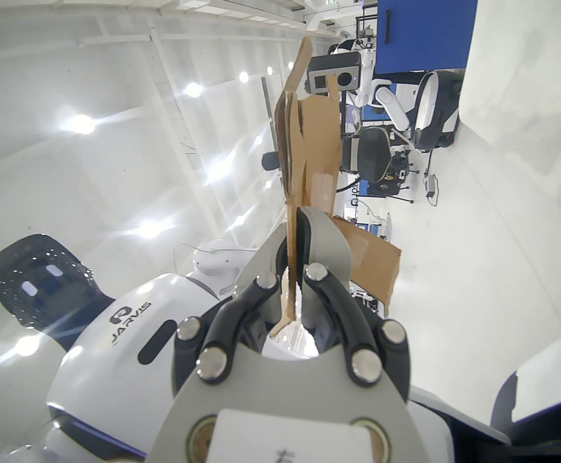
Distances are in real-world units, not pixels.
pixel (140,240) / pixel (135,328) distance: 4.0 m.
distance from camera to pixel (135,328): 0.3 m.
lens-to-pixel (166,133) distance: 3.8 m.
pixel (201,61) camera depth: 4.2 m.
